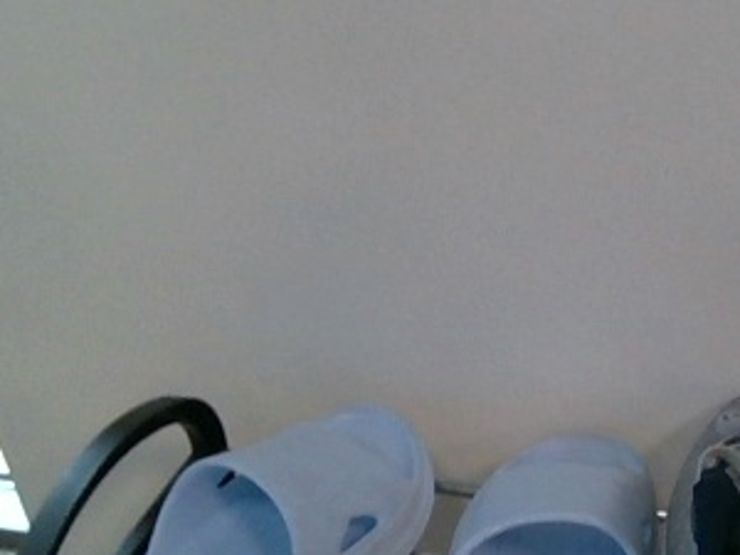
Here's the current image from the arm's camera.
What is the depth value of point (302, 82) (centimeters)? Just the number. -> 51.4
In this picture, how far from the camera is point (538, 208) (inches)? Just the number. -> 19.6
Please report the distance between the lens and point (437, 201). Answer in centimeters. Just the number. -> 51.6
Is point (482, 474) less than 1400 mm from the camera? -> yes
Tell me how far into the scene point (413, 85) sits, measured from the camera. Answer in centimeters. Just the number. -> 49.4
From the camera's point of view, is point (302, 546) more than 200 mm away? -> yes
